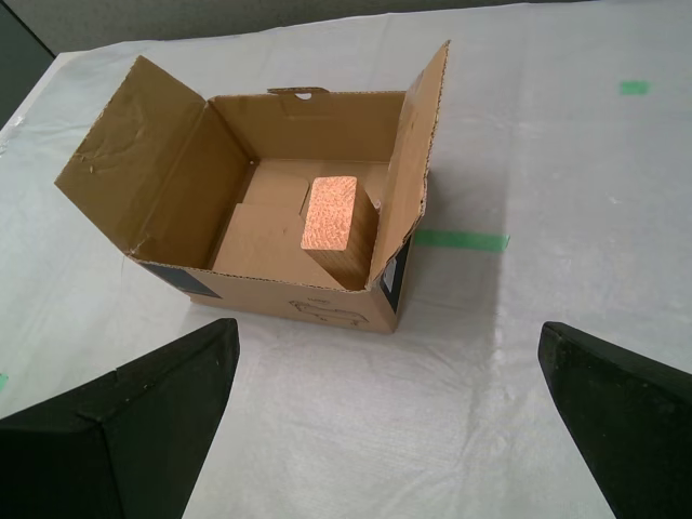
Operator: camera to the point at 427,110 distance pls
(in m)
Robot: Approx. 0.301 metres.
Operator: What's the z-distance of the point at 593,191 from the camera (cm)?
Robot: Approx. 38.6 centimetres.
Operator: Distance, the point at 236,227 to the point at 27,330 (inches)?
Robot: Approx. 10.9 inches.
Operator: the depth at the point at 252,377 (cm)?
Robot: Approx. 38.7 centimetres.
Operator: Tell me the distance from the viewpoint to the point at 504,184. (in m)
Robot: Approx. 0.414 metres.
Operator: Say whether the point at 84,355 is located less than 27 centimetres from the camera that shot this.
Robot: No.
